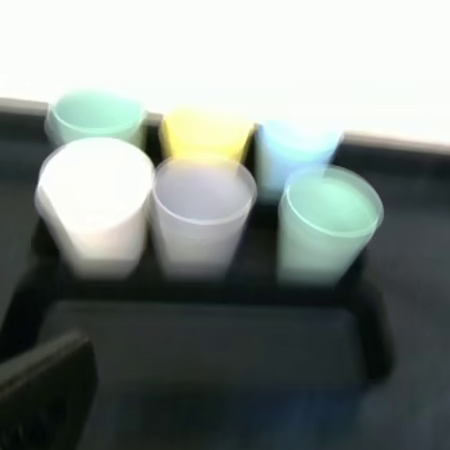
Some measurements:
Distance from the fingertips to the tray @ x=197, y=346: 0.25m.
